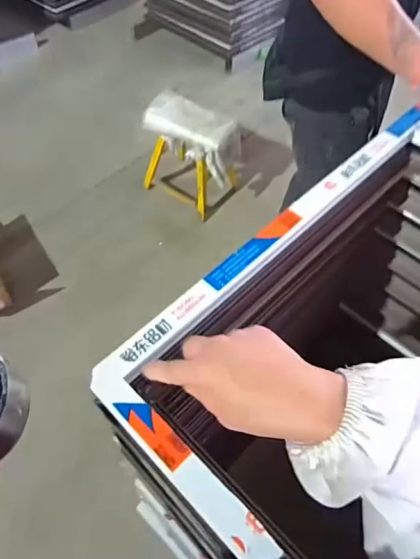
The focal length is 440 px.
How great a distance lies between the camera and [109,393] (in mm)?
417

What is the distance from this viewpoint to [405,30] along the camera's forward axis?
66.4cm

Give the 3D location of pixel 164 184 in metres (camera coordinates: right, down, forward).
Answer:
(-0.233, -0.485, 2.230)

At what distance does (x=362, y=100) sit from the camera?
3.714 ft

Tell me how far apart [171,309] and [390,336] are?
0.719 metres

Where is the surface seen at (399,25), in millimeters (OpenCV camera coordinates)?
(280, -378, 657)

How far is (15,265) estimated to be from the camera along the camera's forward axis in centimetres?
215.5

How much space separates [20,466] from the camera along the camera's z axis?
1319 millimetres

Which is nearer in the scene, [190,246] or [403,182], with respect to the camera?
[403,182]

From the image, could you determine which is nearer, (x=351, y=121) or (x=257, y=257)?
(x=257, y=257)

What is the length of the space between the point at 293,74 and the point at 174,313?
2.795 ft

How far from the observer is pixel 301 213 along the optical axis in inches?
22.16

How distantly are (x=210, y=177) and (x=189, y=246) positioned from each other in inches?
12.85

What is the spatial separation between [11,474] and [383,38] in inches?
55.19

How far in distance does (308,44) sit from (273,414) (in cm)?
99.4

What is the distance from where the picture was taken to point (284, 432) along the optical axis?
29.8cm

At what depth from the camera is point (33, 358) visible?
4.462 ft

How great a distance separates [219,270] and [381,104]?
92.8 cm

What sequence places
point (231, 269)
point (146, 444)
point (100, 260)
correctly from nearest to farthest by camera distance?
point (146, 444), point (231, 269), point (100, 260)

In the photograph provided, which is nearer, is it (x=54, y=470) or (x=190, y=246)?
(x=54, y=470)

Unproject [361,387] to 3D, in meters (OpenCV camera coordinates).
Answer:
(0.099, 0.071, 0.301)

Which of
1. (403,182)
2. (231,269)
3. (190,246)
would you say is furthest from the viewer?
(190,246)

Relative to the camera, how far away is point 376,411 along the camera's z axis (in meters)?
0.288
